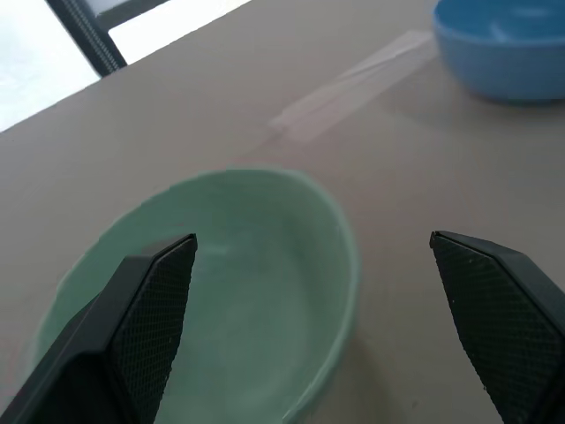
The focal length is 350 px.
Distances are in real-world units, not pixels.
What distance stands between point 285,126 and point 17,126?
57.5cm

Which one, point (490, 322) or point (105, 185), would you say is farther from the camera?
point (105, 185)

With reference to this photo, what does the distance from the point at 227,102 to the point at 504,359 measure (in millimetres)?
365

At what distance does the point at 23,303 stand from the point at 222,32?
0.484 meters

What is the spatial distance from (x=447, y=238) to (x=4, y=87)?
846 millimetres

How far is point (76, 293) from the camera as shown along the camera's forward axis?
169 mm

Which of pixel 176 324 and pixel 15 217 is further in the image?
pixel 15 217

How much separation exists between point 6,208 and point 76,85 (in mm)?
444

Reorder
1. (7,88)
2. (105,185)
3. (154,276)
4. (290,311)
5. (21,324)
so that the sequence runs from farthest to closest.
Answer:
(7,88) → (105,185) → (21,324) → (290,311) → (154,276)

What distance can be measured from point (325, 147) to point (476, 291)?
0.206 metres

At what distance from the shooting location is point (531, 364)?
0.064 m

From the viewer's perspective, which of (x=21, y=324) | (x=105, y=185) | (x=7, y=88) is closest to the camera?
(x=21, y=324)

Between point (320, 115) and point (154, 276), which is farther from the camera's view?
point (320, 115)

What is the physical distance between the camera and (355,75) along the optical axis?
1.091ft

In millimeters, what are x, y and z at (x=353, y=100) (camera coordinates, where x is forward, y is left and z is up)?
(306, -62, 102)

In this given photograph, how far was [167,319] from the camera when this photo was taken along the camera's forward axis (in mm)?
78

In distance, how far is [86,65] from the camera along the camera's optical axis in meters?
0.720

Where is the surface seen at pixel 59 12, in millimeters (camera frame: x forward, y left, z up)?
(655, 429, 389)

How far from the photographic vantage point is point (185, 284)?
9.4cm

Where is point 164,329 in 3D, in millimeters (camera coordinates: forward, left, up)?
(77, 26, -26)

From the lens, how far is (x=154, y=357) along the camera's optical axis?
71 millimetres

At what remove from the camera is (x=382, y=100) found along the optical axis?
0.958 ft

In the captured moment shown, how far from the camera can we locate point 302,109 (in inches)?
12.70
